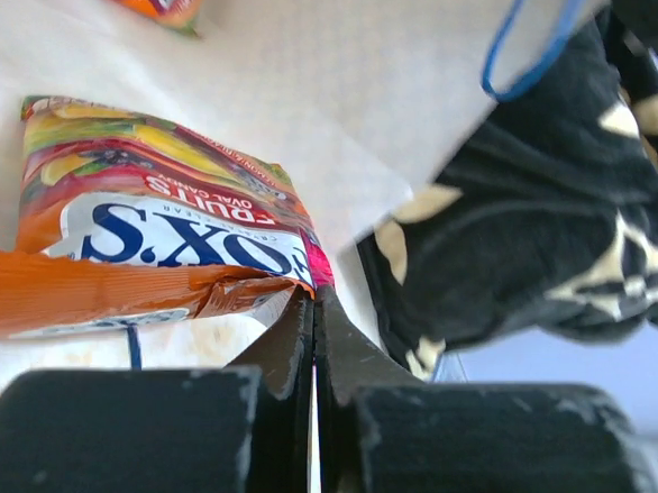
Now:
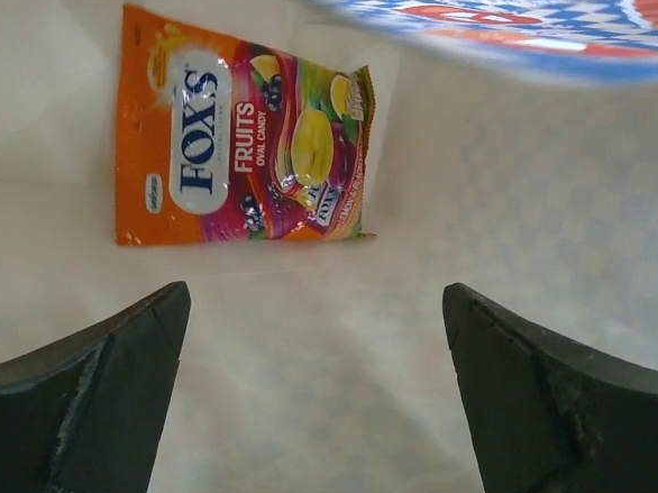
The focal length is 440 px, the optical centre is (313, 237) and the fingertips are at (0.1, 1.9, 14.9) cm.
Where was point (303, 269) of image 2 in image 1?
[132, 40]
